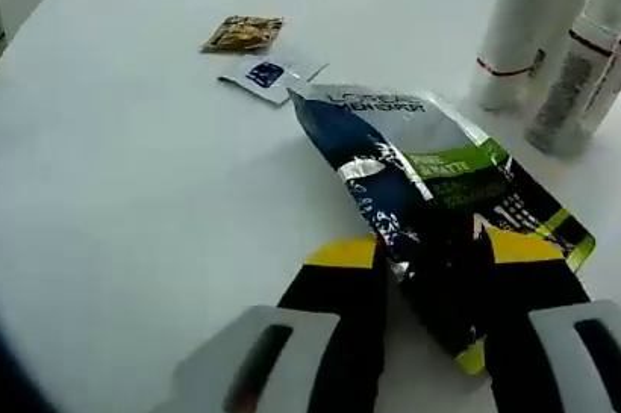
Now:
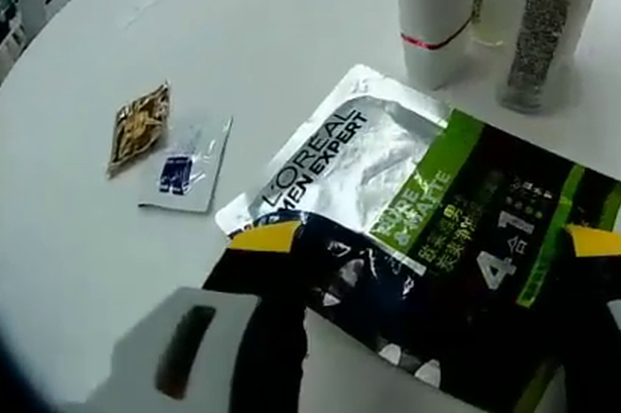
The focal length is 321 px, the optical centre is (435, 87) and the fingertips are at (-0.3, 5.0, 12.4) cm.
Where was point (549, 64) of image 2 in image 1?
[568, 112]
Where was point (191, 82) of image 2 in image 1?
[302, 27]
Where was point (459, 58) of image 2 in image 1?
[510, 99]
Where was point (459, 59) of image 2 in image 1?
[509, 100]
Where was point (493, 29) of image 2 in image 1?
[541, 88]
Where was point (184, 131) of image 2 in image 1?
[286, 54]
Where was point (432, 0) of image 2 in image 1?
[506, 43]
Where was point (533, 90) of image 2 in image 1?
[552, 130]
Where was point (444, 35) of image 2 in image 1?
[506, 69]
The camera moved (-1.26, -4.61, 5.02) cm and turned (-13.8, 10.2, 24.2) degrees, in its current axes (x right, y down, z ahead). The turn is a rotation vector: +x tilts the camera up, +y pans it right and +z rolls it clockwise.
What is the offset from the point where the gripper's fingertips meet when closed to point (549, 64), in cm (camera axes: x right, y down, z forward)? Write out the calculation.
In image 1: (568, 112)
Lens distortion: small
Corrected for the turn = (568, 112) rotated by (13.8, -10.2, -24.2) degrees = (492, -7)
Shift in y = -7 - 64 = -71 px
Pixels from centre = -7 - 87 = -94 px
Depth = (focal length × move down - pixels from centre × move ahead) / shift = (321 × (-4.61) - (-94) × 5.02) / (-71) = (-1479.81 - (-471.88)) / (-71) = -1007.93 / (-71) = 14.2 cm
Right of the camera ≈ 5.3 cm
Down from the camera ≈ -1.1 cm
From the fingertips = (right, down, depth) - fingertips = (5.3, -1.1, 14.2) - (-0.3, 5.0, 12.4) = (5.6, -6.1, 1.8) cm
Between the fingers? no
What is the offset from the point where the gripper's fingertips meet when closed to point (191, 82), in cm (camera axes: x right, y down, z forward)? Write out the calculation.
In image 1: (302, 27)
Lens distortion: significant, but it mostly cancels in the depth
Corrected for the turn = (302, 27) rotated by (13.8, -10.2, -24.2) degrees = (186, 18)
Shift in y = 18 - 82 = -64 px
Pixels from centre = 18 - 87 = -69 px
Depth = (focal length × move down - pixels from centre × move ahead) / shift = (321 × (-4.61) - (-69) × 5.02) / (-64) = (-1479.81 - (-346.38)) / (-64) = -1133.43 / (-64) = 17.7 cm
Right of the camera ≈ -17.0 cm
Down from the camera ≈ -0.3 cm
From the fingertips = (right, down, depth) - fingertips = (-17.0, -0.3, 17.7) - (-0.3, 5.0, 12.4) = (-16.7, -5.3, 5.3) cm
Between the fingers? no
